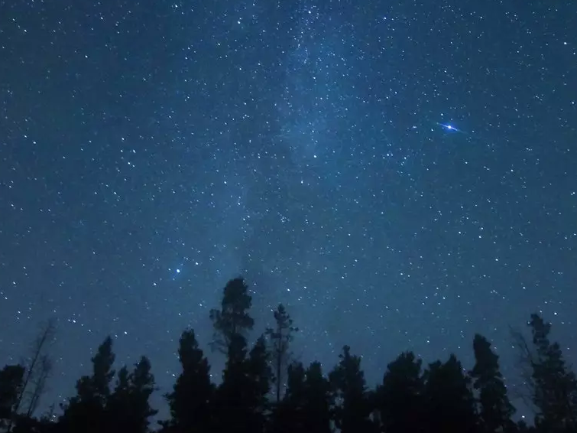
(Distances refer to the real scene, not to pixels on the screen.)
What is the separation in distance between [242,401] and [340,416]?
6191 mm

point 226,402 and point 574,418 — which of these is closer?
point 226,402

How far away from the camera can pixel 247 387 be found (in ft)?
98.8

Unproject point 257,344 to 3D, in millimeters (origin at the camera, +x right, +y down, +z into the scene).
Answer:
(-1808, 7655, 33232)

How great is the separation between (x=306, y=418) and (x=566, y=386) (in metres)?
19.8

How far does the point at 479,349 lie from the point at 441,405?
7552 millimetres

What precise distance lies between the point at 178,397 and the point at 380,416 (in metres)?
11.7

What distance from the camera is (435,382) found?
31876 millimetres

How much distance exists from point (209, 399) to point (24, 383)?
42.5 feet

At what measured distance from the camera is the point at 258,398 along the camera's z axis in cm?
3036

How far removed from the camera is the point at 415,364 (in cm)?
3382

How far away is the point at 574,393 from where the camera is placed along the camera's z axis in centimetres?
3757

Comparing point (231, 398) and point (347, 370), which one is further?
point (347, 370)

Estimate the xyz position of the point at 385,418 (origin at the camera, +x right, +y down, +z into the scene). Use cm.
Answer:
(555, 1146, 3123)

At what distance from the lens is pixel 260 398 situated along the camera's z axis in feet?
100

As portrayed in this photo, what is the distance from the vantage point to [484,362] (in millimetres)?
35923

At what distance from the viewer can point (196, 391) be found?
30.4 meters

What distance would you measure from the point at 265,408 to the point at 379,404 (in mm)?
6769

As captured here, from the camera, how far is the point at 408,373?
33306mm

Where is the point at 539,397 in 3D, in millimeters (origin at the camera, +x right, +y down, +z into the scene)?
(17272, 12404, 37100)
